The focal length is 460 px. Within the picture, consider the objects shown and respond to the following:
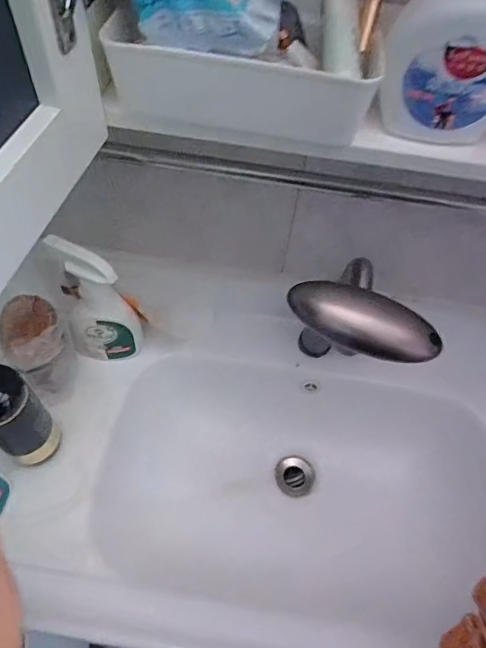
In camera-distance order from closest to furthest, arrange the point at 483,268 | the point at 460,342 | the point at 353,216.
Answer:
the point at 353,216 < the point at 483,268 < the point at 460,342

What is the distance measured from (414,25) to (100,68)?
23.1 cm

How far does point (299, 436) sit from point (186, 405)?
186 mm

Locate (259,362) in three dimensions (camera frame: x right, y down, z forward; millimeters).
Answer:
(26, 61, 730)

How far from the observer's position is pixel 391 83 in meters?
0.354

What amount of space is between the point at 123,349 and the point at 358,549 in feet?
1.477

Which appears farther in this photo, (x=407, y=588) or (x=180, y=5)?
(x=407, y=588)

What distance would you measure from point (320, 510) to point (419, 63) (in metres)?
0.608

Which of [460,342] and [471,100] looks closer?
[471,100]

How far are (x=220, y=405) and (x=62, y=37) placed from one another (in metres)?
0.546

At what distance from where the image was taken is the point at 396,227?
0.582 meters

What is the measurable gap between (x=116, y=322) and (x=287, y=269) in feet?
0.826

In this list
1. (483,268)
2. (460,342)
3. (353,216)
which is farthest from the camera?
(460,342)

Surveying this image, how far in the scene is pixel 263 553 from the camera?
0.700 metres

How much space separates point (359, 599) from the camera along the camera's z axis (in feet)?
2.168

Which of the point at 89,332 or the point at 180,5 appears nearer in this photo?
the point at 180,5

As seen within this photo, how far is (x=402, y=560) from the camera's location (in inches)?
25.86

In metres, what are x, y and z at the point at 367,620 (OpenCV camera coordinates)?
(0.174, 0.415, 0.646)

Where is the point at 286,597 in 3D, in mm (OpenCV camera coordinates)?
(63, 400, 675)

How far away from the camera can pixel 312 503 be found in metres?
0.715

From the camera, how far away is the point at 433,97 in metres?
0.343

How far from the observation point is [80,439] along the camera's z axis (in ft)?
2.003

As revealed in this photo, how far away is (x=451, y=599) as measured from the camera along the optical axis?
0.619m
